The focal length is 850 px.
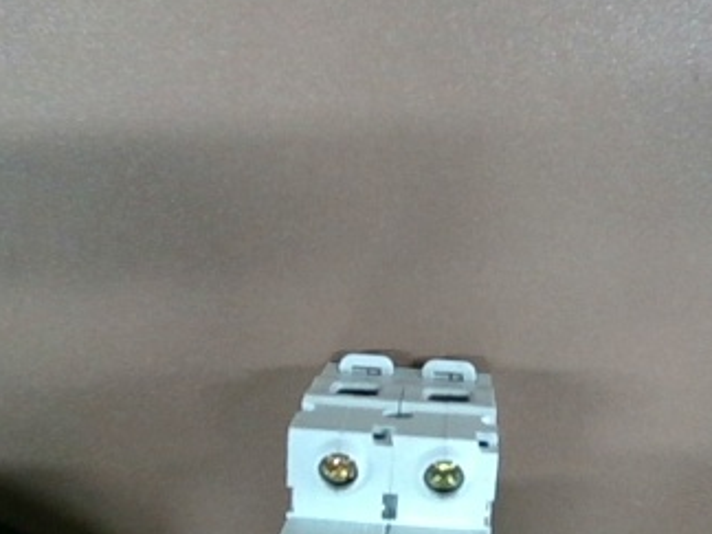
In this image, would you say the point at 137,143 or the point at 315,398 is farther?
the point at 137,143

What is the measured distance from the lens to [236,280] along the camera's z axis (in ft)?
0.604

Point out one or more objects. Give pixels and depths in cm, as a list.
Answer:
- grey-white circuit breaker (383, 510): 14.3 cm

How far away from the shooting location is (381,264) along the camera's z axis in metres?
0.179

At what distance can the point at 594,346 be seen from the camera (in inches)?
6.95

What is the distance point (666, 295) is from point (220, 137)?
0.098m

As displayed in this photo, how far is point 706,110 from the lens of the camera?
164 millimetres

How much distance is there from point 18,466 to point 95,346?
0.115 feet

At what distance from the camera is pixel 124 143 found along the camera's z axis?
181 mm

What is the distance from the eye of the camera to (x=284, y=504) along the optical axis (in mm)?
193

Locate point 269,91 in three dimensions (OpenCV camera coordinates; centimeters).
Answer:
(-1.7, -3.5, 17.5)

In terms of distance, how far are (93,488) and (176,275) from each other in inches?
2.13

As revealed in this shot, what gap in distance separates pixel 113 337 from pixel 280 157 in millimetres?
54

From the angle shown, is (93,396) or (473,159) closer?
(473,159)

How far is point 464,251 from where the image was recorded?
0.578 ft

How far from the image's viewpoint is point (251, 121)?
0.177 m

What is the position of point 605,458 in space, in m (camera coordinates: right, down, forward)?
(0.055, 0.042, 0.181)

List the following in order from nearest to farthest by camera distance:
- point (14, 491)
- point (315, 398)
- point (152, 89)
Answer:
point (315, 398), point (152, 89), point (14, 491)
